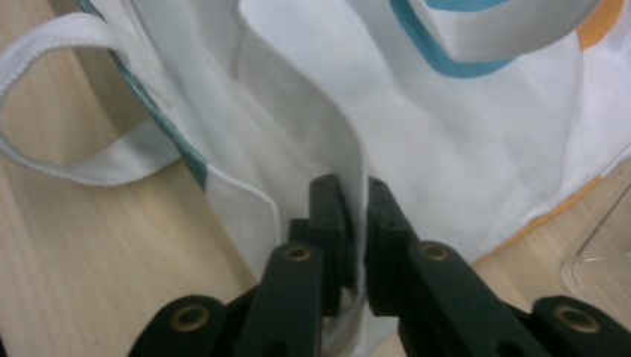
Behind the spot at 282,272, at a greater camera distance, sits the spot at 151,267, by 5.2 cm.
In this image, the depth of the spot at 234,243 is roughly 10.5 cm.
Along the viewing axis, the spot at 582,185 lies beyond the spot at 140,247 by 6.4 cm.
Relative to the camera, the spot at 610,189 sits at a depth of 18.5 cm.
The direct distance between the spot at 140,247 and the spot at 133,142 works out to 3.9 cm.
Relative to the camera, the spot at 133,142 sits at a depth of 11.8 cm.
A string stretched from the spot at 582,185 to the spot at 610,189 would measure 2.2 cm.
